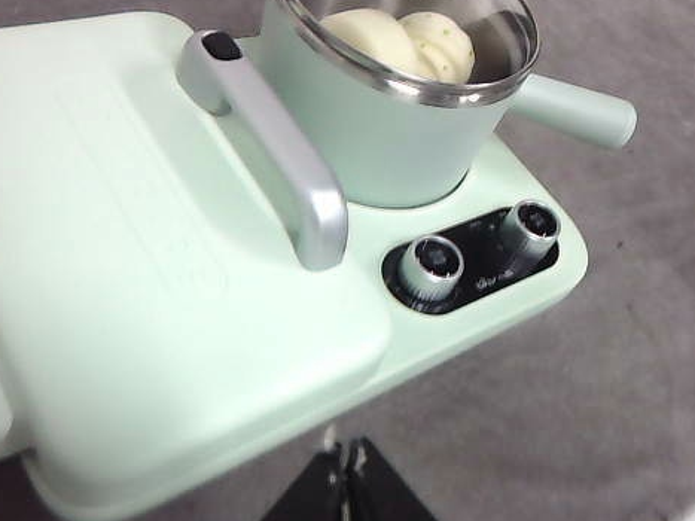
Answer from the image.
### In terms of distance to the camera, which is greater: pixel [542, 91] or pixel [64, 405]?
pixel [542, 91]

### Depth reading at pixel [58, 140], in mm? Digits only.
332

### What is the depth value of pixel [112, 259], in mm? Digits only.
300

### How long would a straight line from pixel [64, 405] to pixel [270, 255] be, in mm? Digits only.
113

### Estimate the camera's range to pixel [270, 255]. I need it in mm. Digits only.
322

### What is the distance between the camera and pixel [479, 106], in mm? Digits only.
359

